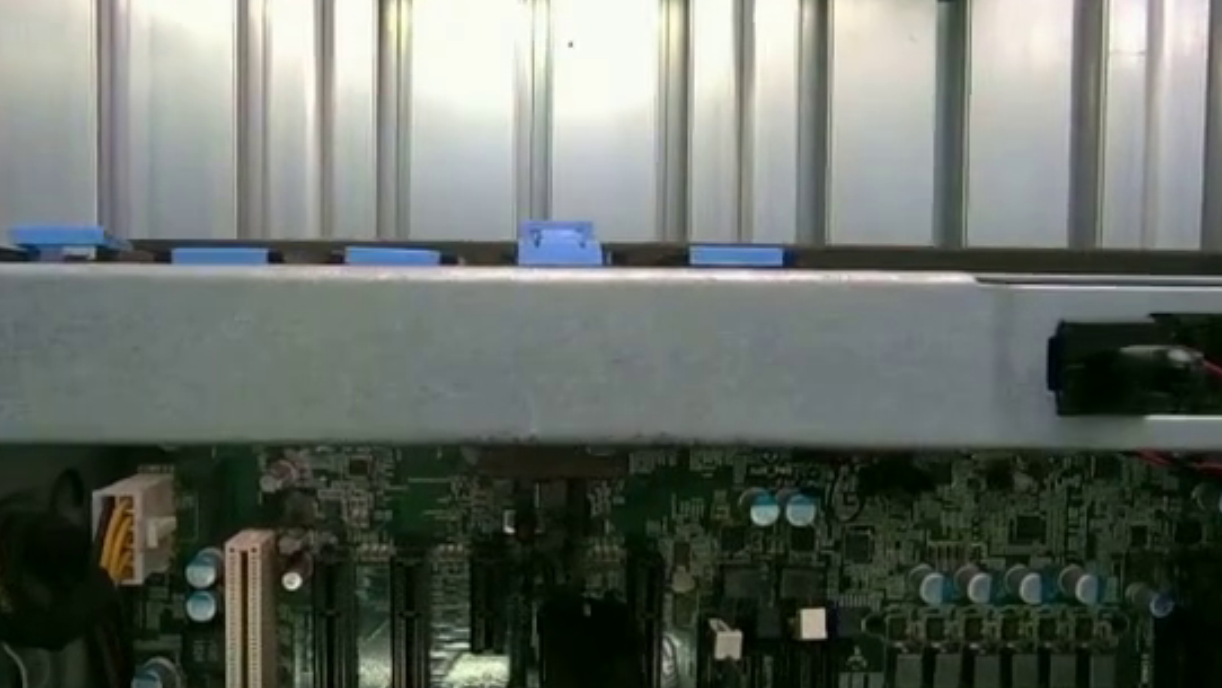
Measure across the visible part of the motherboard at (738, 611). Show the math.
True size: about 27.9 cm
Opposite edges: (128, 625), (1181, 601)
Size in pixels = sqrt((1181 - 128)^2 + (625 - 601)^2) = 1053 px
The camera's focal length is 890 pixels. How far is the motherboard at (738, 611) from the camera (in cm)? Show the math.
Depth = focal length * true size / size in pixels = 890 * 27.9 / 1053 = 23.6 cm
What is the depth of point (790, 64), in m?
0.250
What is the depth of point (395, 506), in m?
0.233
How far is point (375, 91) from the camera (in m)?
0.247
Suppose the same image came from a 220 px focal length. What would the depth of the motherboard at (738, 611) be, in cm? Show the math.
Depth = focal length * true size / size in pixels = 220 * 27.9 / 1053 = 5.8 cm
